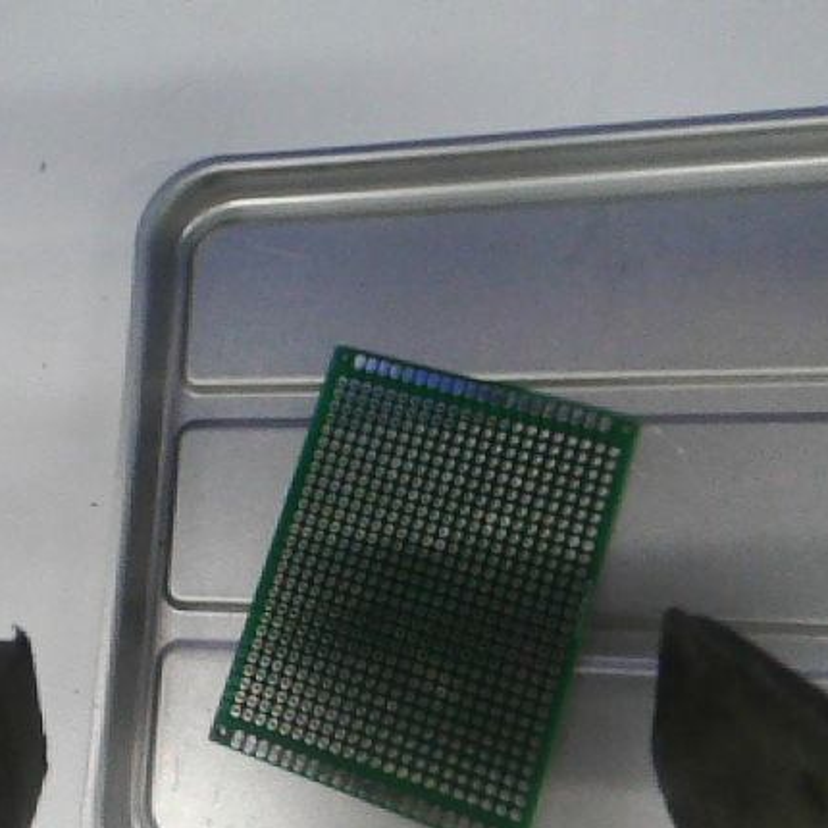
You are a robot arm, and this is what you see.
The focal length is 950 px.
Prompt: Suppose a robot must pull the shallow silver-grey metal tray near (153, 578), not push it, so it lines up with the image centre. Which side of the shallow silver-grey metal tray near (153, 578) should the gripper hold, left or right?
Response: right

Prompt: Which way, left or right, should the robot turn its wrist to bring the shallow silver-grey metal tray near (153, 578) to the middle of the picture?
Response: left

